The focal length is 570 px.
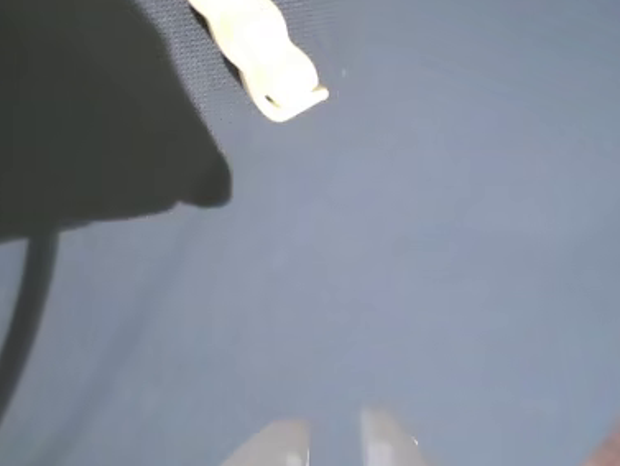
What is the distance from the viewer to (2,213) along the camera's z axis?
12.1 centimetres

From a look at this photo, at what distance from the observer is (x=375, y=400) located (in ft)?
0.552

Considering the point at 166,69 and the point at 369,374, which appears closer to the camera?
the point at 166,69

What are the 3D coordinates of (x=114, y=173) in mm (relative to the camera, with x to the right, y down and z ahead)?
(-45, -14, 128)

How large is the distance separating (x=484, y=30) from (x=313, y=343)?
92 mm

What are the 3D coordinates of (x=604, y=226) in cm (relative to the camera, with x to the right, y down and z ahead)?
(8.8, -0.2, 17.9)

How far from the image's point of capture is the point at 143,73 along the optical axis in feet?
0.412

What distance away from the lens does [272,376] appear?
0.504 ft

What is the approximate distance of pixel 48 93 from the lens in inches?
4.70

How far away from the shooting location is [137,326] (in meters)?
0.137

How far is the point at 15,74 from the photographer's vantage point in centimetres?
11.6

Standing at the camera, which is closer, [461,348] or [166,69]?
[166,69]

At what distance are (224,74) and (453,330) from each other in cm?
9.9

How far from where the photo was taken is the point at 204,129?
0.133m

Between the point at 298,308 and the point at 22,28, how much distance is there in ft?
0.303

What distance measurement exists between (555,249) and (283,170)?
88 mm

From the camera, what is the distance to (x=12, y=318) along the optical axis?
0.126 metres

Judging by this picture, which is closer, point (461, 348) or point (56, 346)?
point (56, 346)

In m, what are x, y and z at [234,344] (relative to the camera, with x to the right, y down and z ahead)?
(-0.020, 0.029, 0.148)

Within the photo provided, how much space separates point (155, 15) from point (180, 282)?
0.203ft
